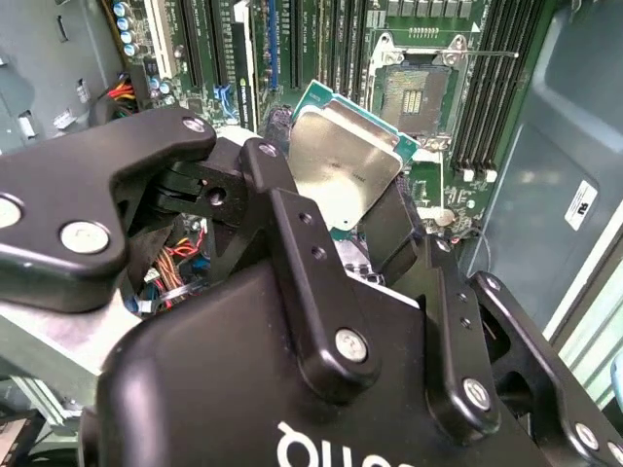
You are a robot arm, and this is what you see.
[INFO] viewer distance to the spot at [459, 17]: 10.8 in
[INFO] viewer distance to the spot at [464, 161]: 13.5 in
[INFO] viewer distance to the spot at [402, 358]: 3.1 in
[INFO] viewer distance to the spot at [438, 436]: 2.7 in
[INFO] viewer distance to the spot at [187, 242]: 15.2 in
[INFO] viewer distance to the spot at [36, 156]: 2.6 in
